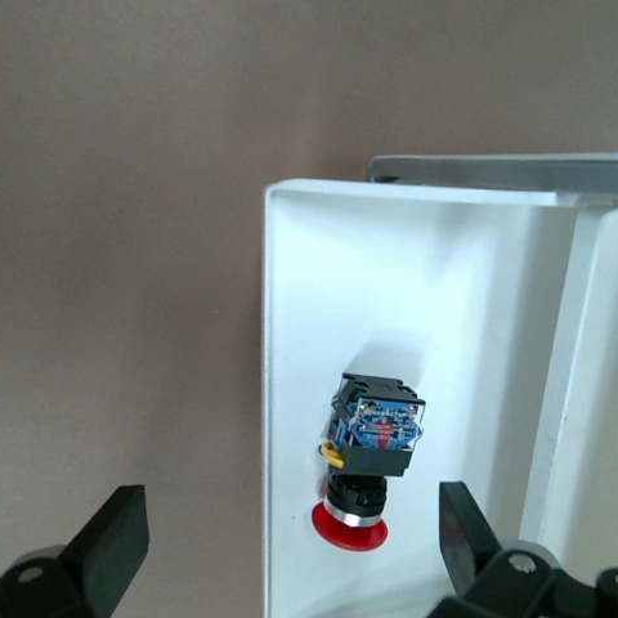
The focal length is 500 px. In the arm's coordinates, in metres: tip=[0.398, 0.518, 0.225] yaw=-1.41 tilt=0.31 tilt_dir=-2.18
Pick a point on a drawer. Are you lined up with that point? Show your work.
Drawer: at (298, 388)
Where the gripper would land: (264, 390)
Error right in the picture ≈ 0.016 m
Error up in the picture ≈ -0.002 m
Picture right, in the arm's axes = (cos(yaw), sin(yaw)) = (cos(-1.41), sin(-1.41)) = (0.160, -0.987)
Picture up, in the arm's axes = (-sin(yaw), cos(yaw)) = (0.987, 0.160)
Move = error right × picture right + error up × picture up = 0.016 × (0.160, -0.987) + (-0.002) × (0.987, 0.160) = (0.001, -0.016) m
Goal = tip + move = (0.398, 0.518) + (0.001, -0.016) = (0.399, 0.502) m
Distance to move = √(0.001² + (-0.016)²) = 0.016 m
Lined up (within 0.02 m)? 0.016 < 0.02, so yes
